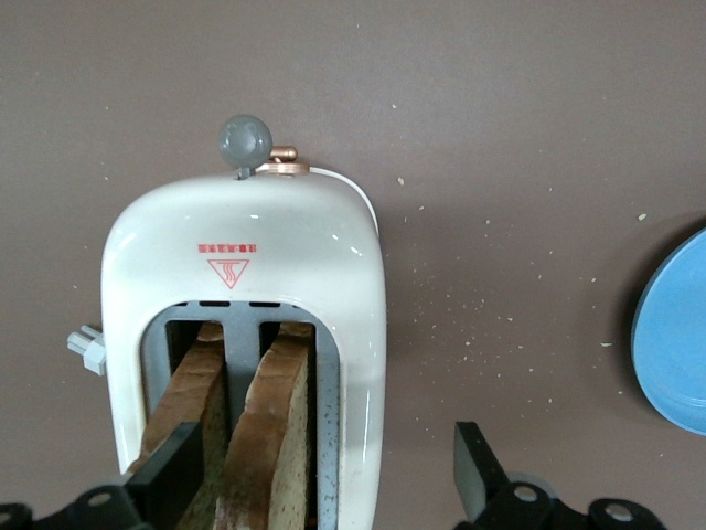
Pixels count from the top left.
Let me know the depth of point (51, 257). Measure in m. Roughly is fine. Tell me briefly. The distance from the camera to point (51, 257) is 0.34 m.
Is point (296, 481) at a shallower depth than point (519, 120)? Return a boolean. True
Is it more than 0.05 m from the camera to point (128, 490)? Return a boolean. True
How far back from the lens is point (192, 84)? Measure in m. Roughly is fine. Tell me briefly. Looking through the camera, point (192, 84) is about 0.31 m away.
Depth of point (471, 445) from the viewer? Measure in m. Roughly is fine. Tell me briefly. Measured from the camera, point (471, 445) is 0.13 m away.
